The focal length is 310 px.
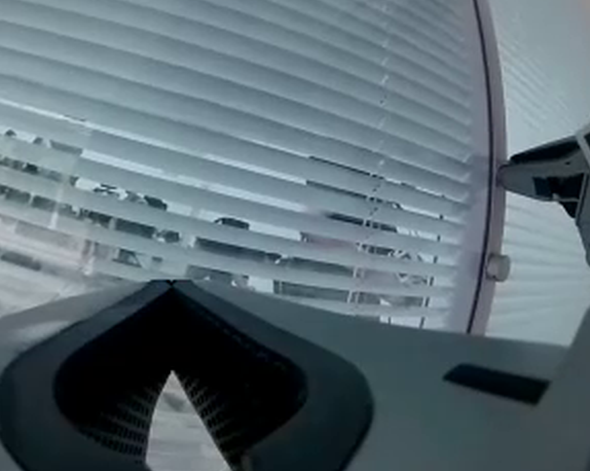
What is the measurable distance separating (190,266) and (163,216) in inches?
1.69

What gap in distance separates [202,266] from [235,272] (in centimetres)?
2.8

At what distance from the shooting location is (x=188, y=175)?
220 millimetres

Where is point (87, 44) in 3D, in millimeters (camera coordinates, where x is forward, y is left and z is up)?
(161, 146, 137)

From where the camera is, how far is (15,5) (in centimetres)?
12.2

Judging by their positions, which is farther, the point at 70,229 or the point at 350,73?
the point at 350,73

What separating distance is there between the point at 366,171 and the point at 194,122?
0.170 m

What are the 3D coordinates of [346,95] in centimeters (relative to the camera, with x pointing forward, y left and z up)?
(28.6, -5.5, 12.6)

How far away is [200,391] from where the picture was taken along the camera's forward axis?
116 millimetres

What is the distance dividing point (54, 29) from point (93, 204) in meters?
0.143

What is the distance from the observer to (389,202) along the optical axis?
326 millimetres

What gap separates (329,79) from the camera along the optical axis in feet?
0.902

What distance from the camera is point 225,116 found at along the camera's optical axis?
0.745ft

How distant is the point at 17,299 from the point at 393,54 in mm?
418

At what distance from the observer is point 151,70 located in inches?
7.51

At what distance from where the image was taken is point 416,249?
35.3 centimetres

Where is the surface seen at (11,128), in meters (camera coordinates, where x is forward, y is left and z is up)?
(0.145, 0.193, 0.063)

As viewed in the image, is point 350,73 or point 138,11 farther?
point 350,73

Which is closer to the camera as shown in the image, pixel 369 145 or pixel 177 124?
pixel 177 124

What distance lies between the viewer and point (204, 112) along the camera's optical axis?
0.218 m

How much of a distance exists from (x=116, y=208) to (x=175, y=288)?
0.132m
